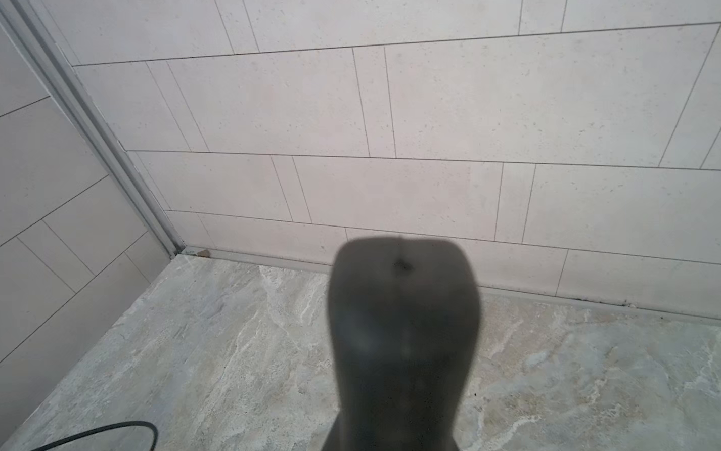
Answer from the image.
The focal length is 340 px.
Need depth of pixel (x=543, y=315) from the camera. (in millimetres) Roughly 460 millimetres.
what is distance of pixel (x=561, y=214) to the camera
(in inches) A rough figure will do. The depth is 17 inches.
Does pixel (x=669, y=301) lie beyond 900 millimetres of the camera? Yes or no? no
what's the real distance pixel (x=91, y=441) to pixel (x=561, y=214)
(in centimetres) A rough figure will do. approx 66 centimetres
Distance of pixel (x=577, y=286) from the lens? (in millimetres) Looks like 478 millimetres.
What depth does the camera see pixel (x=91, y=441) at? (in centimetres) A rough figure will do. Roughly 46 centimetres from the viewpoint.
